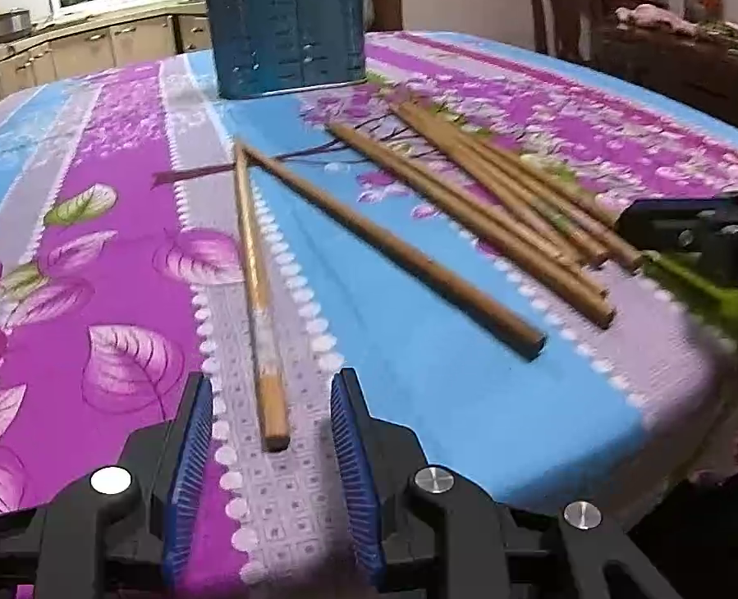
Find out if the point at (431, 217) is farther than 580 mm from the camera no
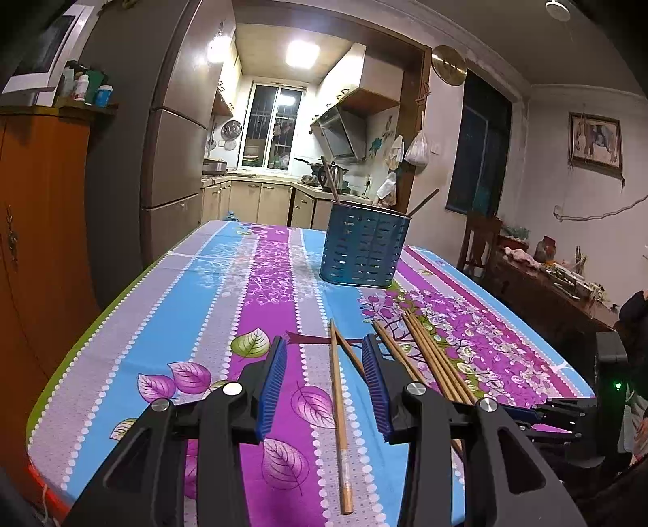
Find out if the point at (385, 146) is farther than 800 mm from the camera yes
